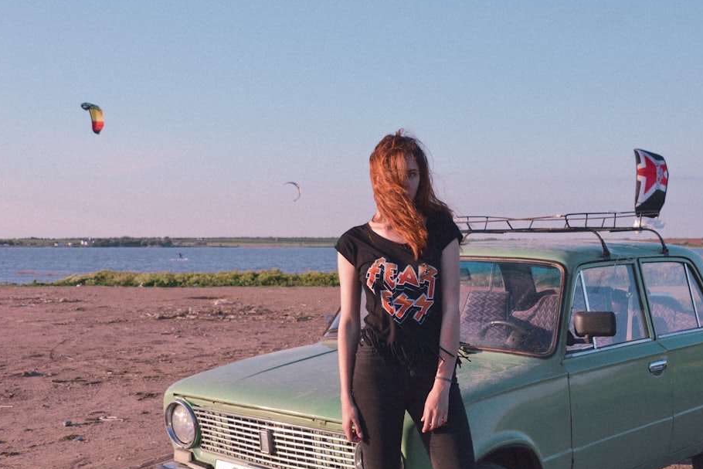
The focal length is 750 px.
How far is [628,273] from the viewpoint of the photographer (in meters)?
4.80

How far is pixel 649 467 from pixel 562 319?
1289mm

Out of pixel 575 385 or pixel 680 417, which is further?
pixel 680 417

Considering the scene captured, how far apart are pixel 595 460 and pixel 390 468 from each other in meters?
1.71

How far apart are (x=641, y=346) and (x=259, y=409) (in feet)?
7.97

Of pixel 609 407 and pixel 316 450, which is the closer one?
pixel 316 450

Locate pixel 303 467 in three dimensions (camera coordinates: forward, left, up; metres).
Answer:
(3.57, 0.23, -1.11)

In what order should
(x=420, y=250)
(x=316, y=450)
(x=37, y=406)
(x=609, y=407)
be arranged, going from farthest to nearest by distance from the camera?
(x=37, y=406)
(x=609, y=407)
(x=316, y=450)
(x=420, y=250)

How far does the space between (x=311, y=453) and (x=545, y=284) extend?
1.69 meters

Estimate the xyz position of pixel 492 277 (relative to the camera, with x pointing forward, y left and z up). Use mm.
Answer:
(4464, -844, -259)

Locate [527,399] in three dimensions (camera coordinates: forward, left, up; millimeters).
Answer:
(3676, -868, -817)

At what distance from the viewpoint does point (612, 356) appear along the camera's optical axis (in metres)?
4.32

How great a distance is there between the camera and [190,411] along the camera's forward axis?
411 cm

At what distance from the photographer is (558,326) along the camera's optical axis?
4092 mm

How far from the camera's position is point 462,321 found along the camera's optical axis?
14.2 ft

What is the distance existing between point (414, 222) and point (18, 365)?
32.1ft

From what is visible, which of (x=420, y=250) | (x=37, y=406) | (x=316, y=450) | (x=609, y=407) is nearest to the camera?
(x=420, y=250)

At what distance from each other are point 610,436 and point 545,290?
0.91 metres

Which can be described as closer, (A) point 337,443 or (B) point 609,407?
(A) point 337,443

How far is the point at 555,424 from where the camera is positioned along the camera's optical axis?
3.84m

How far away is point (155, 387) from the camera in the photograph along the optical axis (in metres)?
9.36

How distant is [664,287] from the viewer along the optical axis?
5.16 m

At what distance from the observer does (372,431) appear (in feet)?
9.63
